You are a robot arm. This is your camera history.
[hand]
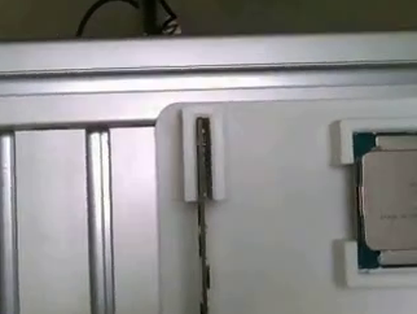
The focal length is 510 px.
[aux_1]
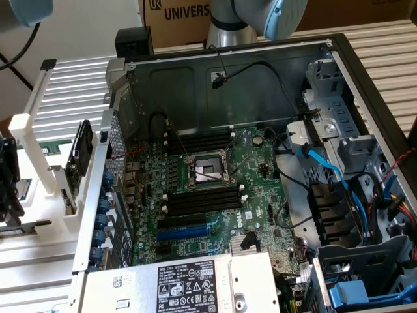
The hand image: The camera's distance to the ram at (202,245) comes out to 18.6 centimetres.
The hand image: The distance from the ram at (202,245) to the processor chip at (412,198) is 8.2 centimetres.
